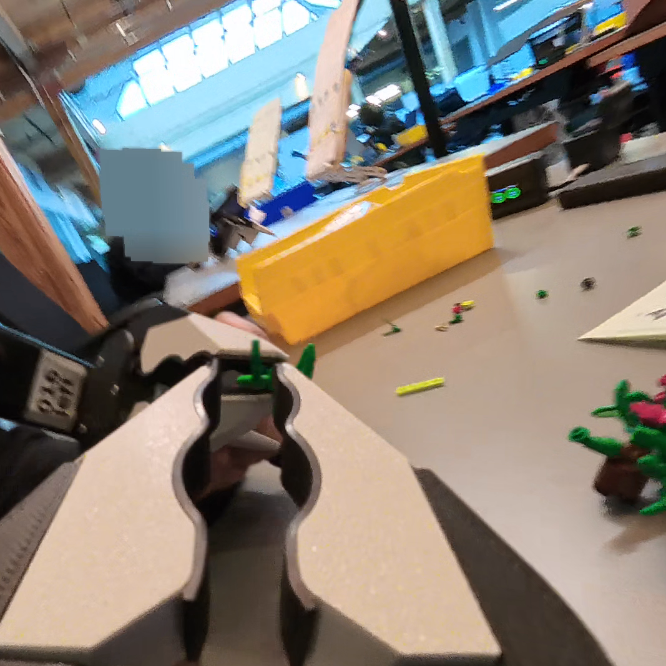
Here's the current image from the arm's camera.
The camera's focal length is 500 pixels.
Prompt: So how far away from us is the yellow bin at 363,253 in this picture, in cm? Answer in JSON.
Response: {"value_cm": 60.0}

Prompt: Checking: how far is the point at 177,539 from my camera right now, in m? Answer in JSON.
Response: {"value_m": 0.072}

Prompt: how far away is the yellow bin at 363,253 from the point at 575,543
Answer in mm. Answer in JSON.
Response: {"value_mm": 435}

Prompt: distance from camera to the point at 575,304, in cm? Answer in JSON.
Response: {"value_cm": 41.5}

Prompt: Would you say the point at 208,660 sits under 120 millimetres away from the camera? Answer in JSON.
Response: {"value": false}

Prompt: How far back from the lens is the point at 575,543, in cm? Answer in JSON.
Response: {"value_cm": 20.2}

